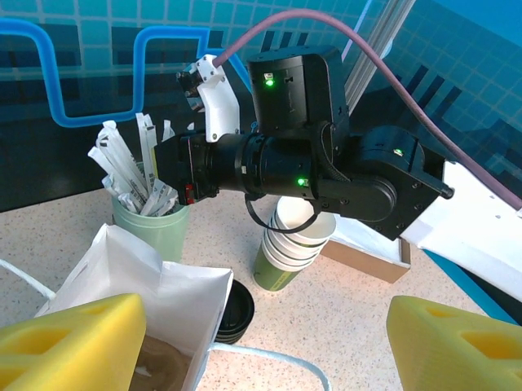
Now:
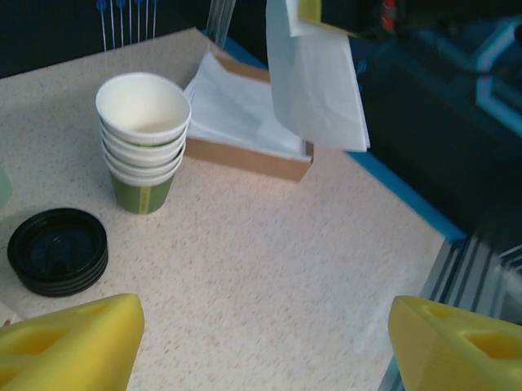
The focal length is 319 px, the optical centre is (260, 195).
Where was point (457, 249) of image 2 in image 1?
out of view
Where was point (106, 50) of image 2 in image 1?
hidden
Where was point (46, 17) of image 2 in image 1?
hidden
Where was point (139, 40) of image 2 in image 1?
hidden
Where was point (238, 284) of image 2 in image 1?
[342, 367]
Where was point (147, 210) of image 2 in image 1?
[276, 288]
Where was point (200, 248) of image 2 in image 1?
[311, 327]
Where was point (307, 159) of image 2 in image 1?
[407, 265]
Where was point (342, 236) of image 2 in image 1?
hidden
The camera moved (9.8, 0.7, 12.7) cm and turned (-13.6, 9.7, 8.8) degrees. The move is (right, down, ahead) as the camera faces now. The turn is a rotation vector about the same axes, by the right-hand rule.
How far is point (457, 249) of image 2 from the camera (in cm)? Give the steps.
Match in image 1: out of view, so can't triangulate
Estimated depth ≈ 60.9 cm
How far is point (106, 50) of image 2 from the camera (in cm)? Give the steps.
Match in image 1: hidden, so can't triangulate
Estimated depth ≈ 59.2 cm
